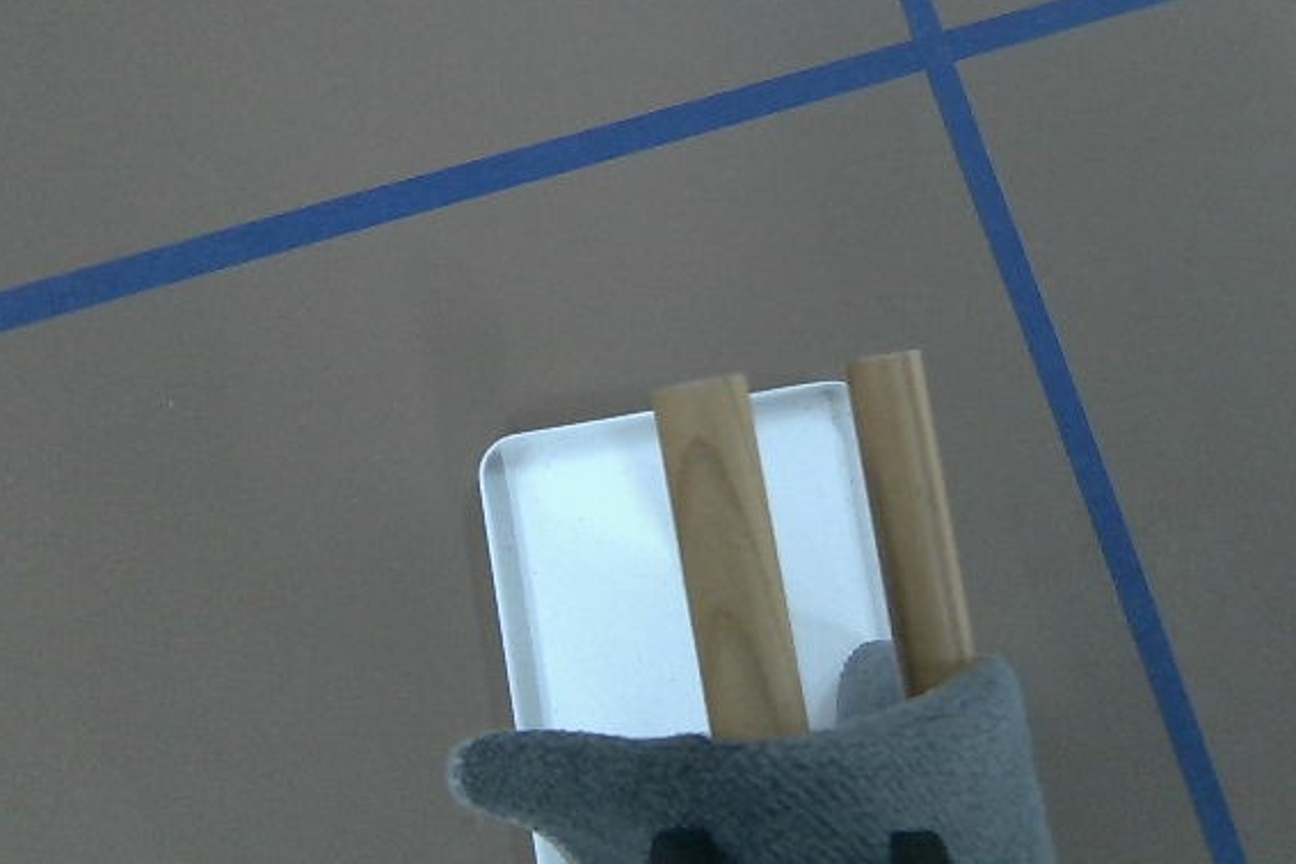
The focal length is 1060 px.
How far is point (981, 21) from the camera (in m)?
0.330
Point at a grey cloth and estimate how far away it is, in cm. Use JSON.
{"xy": [938, 762], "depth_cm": 15.9}
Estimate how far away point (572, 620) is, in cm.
28.0
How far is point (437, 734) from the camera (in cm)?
27.1
